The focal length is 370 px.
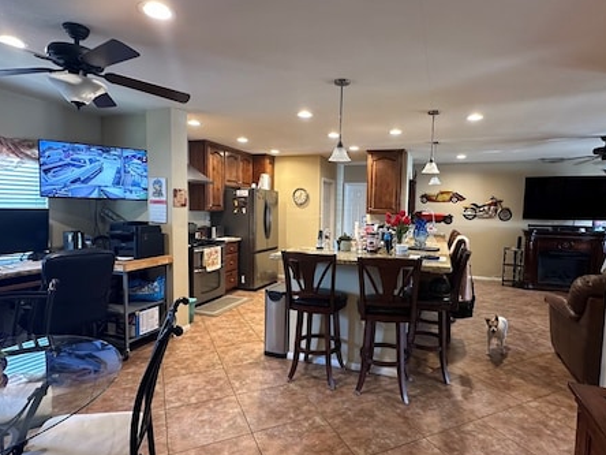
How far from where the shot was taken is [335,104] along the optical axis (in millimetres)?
3543

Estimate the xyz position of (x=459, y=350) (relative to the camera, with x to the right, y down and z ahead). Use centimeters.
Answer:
(162, 127, 371)

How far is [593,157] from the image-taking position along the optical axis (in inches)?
247

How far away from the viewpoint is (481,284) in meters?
7.02

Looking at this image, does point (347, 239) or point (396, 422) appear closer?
point (396, 422)

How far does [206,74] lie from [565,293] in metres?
6.73

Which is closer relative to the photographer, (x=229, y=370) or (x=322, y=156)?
(x=229, y=370)

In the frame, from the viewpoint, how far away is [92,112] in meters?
4.20

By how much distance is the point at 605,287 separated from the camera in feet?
9.37

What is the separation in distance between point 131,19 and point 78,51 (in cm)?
34

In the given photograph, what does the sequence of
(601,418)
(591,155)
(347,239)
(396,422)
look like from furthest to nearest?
(591,155) > (347,239) > (396,422) > (601,418)

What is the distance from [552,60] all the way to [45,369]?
338 cm

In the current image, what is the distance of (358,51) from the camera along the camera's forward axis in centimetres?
232

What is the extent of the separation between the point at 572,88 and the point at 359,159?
15.9 ft

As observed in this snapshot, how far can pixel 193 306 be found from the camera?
183 inches

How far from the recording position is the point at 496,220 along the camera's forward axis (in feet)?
24.0

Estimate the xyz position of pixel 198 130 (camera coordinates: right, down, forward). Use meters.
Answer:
(-1.36, -1.28, 4.96)

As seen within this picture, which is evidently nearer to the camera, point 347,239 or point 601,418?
point 601,418

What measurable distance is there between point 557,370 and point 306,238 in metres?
4.65

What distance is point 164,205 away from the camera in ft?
13.4

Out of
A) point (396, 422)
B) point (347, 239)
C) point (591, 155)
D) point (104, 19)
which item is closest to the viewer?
point (104, 19)

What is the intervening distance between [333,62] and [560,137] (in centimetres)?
399

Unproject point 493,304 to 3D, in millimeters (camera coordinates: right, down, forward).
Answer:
(3016, 1209, 5643)
